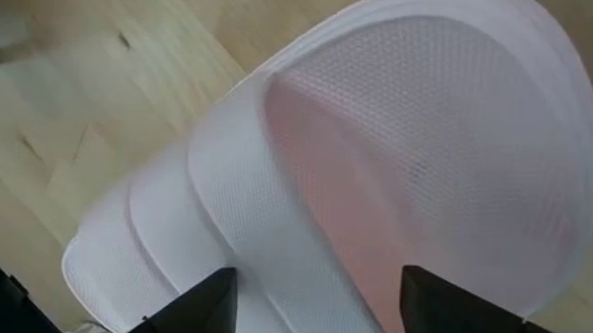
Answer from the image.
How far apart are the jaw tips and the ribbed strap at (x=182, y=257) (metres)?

0.040 m

